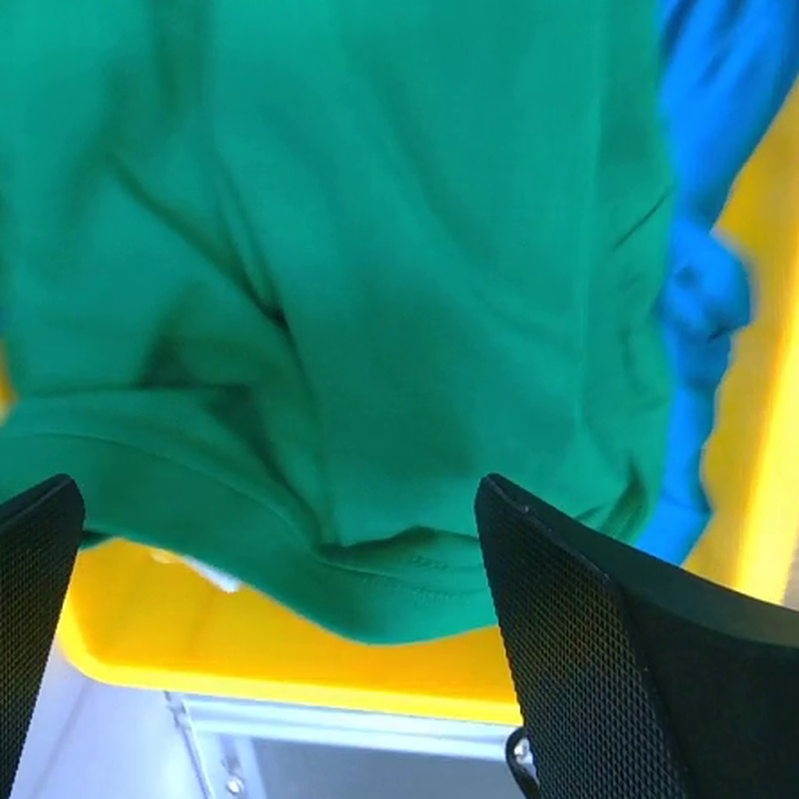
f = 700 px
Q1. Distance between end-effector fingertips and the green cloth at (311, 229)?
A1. Approximately 5.9 cm.

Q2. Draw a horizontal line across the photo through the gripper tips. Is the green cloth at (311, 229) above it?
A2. Yes.

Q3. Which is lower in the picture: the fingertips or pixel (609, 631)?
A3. Pixel (609, 631).

